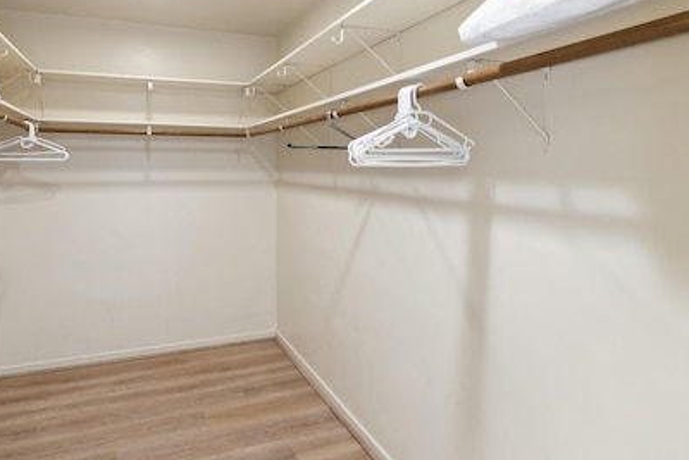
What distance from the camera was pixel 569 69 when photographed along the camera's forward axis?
122 centimetres

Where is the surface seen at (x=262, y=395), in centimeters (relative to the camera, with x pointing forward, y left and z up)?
(287, 52, -101)

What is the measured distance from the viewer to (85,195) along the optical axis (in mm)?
3043

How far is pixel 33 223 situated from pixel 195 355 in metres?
1.48

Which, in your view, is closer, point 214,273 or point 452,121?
point 452,121

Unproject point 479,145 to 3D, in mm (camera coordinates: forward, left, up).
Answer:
(1551, -466, 301)

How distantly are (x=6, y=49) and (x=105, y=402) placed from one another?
2073 millimetres

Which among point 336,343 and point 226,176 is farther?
point 226,176

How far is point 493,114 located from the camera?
4.87 ft

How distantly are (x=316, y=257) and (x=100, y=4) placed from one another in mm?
2153

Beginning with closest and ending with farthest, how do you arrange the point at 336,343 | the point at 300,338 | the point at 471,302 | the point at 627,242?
the point at 627,242 < the point at 471,302 < the point at 336,343 < the point at 300,338

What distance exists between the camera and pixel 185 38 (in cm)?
317

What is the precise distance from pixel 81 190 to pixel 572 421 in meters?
3.11

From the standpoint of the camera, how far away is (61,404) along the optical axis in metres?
2.69

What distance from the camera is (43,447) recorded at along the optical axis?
7.57 feet

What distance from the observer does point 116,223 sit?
3160mm

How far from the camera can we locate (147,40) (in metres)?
3.07

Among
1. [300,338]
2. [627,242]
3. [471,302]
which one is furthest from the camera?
[300,338]

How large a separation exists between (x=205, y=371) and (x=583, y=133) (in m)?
2.80

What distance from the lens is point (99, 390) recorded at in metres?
2.86

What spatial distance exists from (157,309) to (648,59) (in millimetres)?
3301

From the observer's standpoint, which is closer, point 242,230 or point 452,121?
point 452,121

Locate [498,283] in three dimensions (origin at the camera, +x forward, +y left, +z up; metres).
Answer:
(1.53, -0.50, -0.17)
